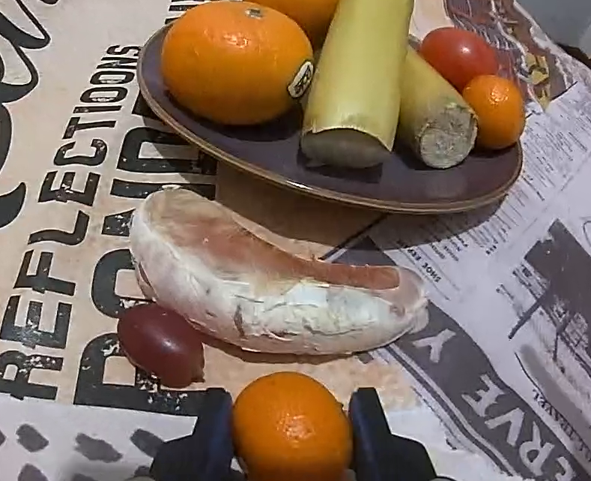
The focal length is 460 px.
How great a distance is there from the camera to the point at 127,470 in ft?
0.353

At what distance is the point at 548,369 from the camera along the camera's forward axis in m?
0.154

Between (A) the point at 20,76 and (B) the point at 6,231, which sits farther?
(A) the point at 20,76

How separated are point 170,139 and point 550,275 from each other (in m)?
0.180

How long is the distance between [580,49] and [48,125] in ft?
7.955

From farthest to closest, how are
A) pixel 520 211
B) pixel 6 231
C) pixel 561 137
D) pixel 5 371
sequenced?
pixel 561 137 → pixel 520 211 → pixel 6 231 → pixel 5 371

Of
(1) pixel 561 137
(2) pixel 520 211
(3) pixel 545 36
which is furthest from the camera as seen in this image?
(3) pixel 545 36

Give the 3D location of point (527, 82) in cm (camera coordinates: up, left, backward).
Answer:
(11.8, -16.8, -29.2)

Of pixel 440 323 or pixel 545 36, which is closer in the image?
pixel 440 323

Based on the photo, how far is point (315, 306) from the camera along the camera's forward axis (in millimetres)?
132

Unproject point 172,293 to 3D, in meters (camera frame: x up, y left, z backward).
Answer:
(-0.015, 0.036, -0.131)

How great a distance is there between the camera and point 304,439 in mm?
97

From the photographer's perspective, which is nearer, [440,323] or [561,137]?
[440,323]

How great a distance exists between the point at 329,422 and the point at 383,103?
0.392ft

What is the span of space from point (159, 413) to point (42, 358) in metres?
0.042

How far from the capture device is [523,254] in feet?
0.624

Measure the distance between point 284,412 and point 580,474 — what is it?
115 millimetres

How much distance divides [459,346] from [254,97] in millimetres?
119

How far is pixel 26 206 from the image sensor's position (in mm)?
155

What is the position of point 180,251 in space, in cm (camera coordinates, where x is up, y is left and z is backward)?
(-0.3, 3.5, -13.6)

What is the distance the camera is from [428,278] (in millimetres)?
170

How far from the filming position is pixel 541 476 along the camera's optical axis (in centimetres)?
12.2

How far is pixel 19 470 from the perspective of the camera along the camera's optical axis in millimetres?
100
